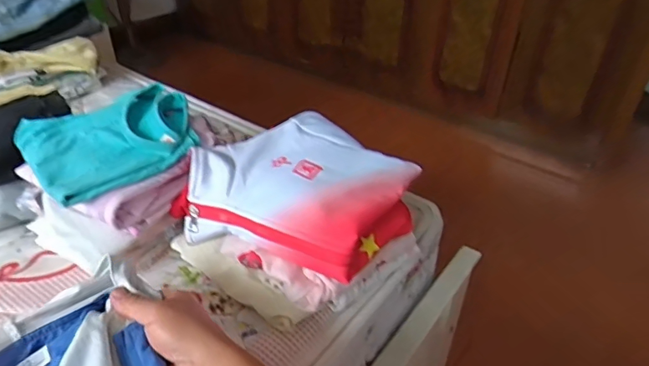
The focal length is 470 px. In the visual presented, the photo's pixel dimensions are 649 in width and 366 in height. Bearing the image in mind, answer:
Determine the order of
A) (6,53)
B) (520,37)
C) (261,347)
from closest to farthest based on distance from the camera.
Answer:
(261,347) < (6,53) < (520,37)

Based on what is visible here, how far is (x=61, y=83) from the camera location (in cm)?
96.4

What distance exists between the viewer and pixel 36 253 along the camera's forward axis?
60.6 cm

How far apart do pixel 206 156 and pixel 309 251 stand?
0.17 metres

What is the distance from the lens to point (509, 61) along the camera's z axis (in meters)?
2.53

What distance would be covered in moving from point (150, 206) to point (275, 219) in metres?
0.16

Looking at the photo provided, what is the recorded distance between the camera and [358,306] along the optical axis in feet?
1.91

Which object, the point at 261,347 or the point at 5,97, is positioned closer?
the point at 261,347

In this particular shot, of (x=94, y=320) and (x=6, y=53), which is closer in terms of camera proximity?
(x=94, y=320)

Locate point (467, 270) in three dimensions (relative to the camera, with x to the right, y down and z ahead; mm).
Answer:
(282, 174, 933)

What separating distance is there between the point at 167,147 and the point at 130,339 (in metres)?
0.24

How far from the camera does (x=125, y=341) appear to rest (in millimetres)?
409

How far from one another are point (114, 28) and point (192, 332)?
2383mm

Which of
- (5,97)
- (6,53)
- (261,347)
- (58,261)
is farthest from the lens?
(6,53)

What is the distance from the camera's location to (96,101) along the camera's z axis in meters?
0.95

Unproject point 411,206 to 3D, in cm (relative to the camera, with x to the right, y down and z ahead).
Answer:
(14.7, 4.0, 80.3)

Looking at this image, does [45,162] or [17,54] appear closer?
[45,162]

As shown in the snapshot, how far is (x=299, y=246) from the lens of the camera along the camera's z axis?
1.693 ft

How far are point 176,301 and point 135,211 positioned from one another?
17.0 centimetres

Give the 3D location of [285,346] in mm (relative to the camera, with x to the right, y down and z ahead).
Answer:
(-43, 181, 525)

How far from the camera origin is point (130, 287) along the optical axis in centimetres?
44.5

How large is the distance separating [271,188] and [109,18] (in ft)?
7.32

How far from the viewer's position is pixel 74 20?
980 millimetres
